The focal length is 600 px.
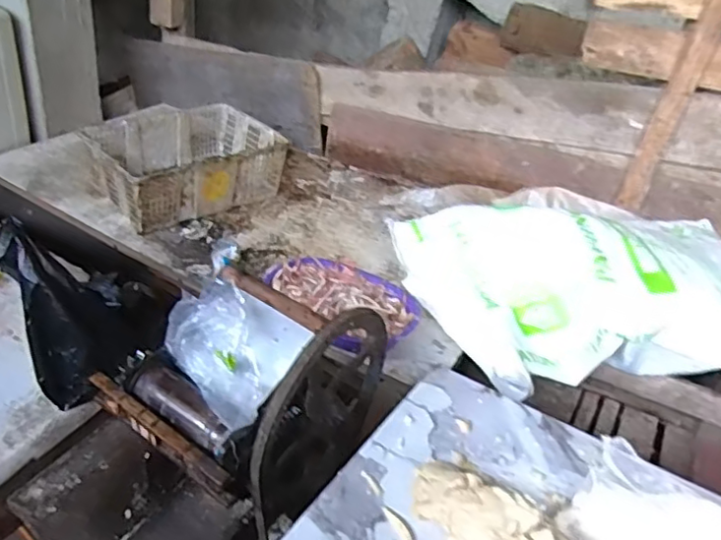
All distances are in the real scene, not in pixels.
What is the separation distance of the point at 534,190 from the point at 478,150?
0.608 ft

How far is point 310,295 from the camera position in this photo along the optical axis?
117.0cm

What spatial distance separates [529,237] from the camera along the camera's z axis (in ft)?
4.073

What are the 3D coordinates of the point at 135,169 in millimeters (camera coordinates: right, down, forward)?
(-632, -283, 1599)

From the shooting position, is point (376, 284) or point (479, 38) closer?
point (376, 284)

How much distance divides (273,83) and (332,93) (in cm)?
22.3

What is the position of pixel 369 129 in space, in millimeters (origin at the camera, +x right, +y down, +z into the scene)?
(18, -422, 1816)

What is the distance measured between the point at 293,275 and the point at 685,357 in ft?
2.313

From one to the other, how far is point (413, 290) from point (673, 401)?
514mm

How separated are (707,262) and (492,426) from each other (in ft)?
2.188

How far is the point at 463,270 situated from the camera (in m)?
1.249

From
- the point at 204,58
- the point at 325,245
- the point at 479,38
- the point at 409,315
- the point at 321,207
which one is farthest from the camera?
the point at 479,38

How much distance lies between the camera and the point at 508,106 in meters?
1.654

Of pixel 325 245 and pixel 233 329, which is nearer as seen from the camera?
pixel 233 329

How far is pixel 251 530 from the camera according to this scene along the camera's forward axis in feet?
2.444

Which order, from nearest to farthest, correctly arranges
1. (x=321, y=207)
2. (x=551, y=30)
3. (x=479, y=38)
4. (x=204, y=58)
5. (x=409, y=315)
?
(x=409, y=315)
(x=321, y=207)
(x=204, y=58)
(x=551, y=30)
(x=479, y=38)

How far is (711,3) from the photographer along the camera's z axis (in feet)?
4.597

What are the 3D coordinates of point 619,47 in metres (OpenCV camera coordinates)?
(0.587, -0.523, 1.521)

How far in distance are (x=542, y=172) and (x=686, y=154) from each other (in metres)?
0.312

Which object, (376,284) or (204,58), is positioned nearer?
(376,284)

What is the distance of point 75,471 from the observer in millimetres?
853

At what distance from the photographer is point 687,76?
1.485 metres

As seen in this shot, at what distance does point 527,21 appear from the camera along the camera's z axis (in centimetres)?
236.2
